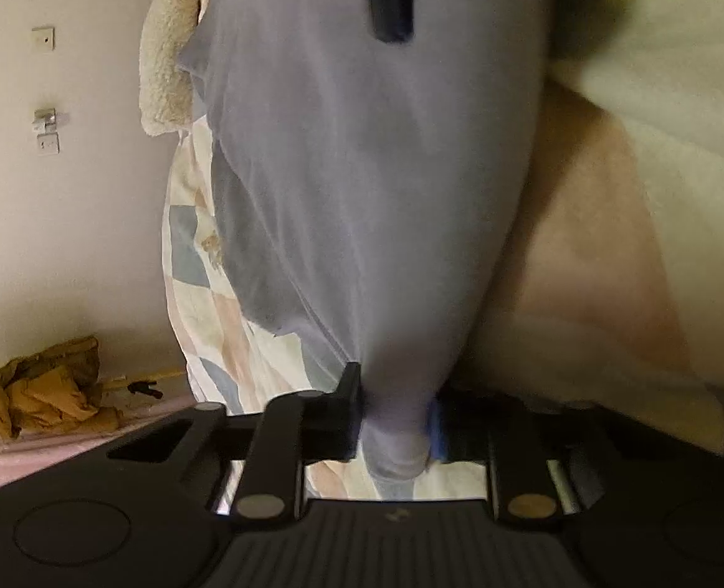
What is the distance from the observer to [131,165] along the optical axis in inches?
64.25

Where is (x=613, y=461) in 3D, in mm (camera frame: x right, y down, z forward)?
(42, 29, 67)

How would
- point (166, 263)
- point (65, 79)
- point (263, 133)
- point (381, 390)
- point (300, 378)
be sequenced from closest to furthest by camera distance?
point (381, 390) → point (263, 133) → point (300, 378) → point (166, 263) → point (65, 79)

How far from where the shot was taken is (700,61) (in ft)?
0.180

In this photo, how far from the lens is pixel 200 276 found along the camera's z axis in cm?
65.8

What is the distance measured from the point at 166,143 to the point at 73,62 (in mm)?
513

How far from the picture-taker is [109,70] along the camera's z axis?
1360 mm

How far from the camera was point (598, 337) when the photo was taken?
93mm

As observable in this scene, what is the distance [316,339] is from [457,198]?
14.0 cm

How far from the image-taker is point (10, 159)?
1.346 metres

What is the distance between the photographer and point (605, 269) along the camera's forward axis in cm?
8.7

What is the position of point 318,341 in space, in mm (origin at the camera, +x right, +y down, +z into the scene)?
(-21, 22, 219)

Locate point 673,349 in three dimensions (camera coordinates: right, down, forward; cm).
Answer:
(6.2, 1.2, 7.8)

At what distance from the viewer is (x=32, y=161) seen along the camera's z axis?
1.400 meters

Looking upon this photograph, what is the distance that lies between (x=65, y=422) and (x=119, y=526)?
211.2cm

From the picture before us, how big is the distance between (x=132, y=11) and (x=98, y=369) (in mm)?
1585

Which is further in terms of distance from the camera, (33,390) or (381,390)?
(33,390)

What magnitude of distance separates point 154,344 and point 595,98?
7.935ft

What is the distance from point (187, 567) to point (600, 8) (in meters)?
0.116

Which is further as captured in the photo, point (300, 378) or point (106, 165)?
point (106, 165)

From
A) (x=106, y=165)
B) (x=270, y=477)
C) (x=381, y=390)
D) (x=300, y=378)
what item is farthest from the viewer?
(x=106, y=165)

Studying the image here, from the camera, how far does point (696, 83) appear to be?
57 mm

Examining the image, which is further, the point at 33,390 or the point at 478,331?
the point at 33,390
